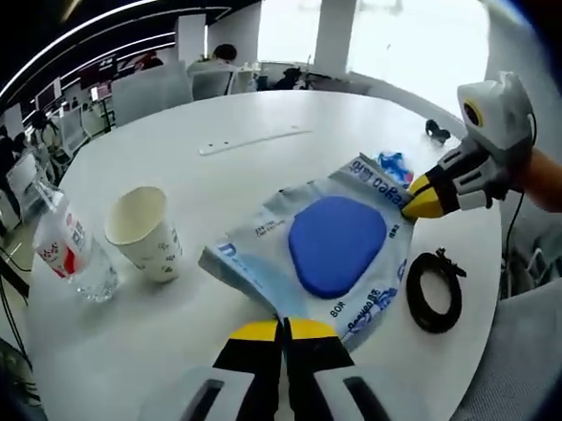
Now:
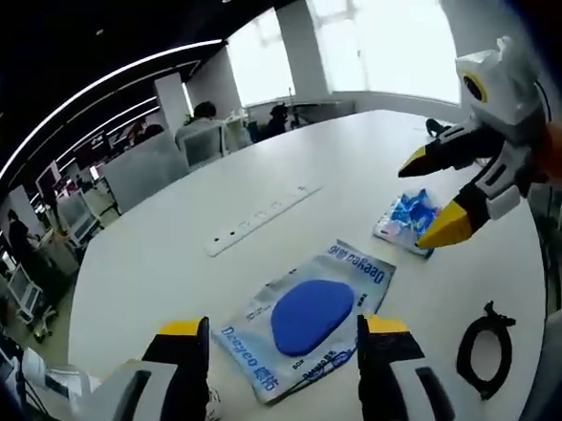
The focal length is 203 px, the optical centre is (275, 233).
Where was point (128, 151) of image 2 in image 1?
[136, 73]
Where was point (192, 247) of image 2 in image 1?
[186, 149]
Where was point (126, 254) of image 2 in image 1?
[119, 153]
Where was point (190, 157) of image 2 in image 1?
[195, 92]
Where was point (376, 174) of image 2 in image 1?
[363, 137]
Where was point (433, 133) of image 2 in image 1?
[430, 132]
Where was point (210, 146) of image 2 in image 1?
[216, 87]
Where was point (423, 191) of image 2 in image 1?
[399, 154]
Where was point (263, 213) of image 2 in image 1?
[255, 136]
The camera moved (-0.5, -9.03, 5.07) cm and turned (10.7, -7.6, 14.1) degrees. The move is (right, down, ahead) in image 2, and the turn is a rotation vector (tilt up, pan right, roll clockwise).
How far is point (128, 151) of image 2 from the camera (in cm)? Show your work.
In image 1: (136, 73)
Lens distortion: too large to triangulate
Depth ≈ 80.7 cm
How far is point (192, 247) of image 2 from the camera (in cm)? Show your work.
In image 1: (186, 149)
Lens distortion: too large to triangulate
Depth ≈ 38.6 cm
